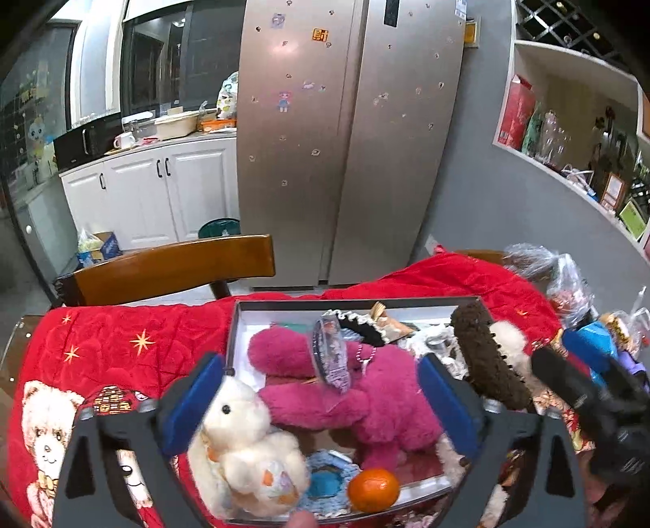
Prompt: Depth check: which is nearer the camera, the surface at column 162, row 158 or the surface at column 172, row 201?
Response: the surface at column 162, row 158

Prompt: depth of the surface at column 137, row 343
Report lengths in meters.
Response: 0.23 meters

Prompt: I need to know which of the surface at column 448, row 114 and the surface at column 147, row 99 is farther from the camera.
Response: the surface at column 147, row 99

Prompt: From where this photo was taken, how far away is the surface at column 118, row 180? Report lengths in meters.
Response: 1.05 meters

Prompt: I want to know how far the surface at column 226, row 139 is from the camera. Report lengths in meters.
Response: 1.12 meters

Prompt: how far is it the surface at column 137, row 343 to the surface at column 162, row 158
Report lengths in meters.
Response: 1.32 meters

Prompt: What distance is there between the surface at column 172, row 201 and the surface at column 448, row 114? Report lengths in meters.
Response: 1.55 meters

